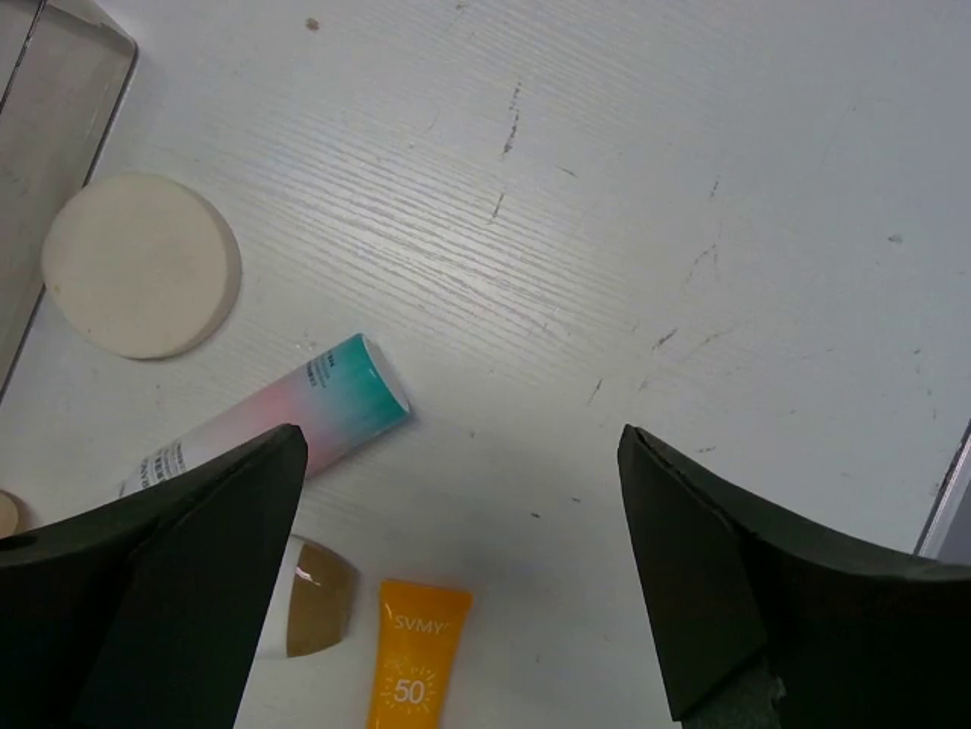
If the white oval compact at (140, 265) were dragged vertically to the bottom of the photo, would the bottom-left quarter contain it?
Yes

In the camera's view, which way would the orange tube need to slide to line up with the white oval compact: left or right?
Left

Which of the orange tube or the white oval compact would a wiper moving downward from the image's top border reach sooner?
The white oval compact

